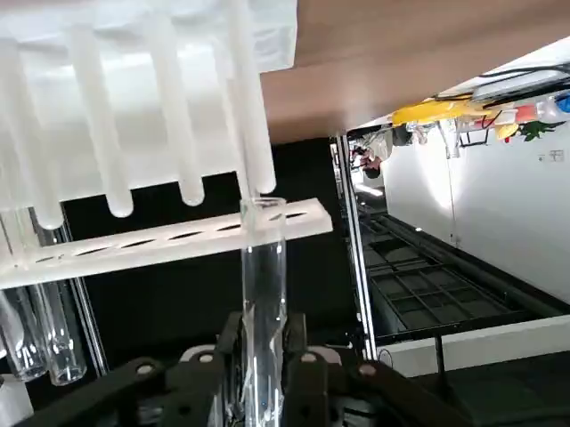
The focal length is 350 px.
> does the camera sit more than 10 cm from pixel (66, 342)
Yes
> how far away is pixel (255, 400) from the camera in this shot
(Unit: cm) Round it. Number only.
14
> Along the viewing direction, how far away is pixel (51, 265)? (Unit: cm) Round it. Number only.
16
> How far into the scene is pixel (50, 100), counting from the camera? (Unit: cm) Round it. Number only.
16
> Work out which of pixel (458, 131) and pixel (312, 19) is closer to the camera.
pixel (312, 19)
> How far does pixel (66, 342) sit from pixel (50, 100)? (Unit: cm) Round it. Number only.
19
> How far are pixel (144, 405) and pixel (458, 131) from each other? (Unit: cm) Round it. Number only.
108
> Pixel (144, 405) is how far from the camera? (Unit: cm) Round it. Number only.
10
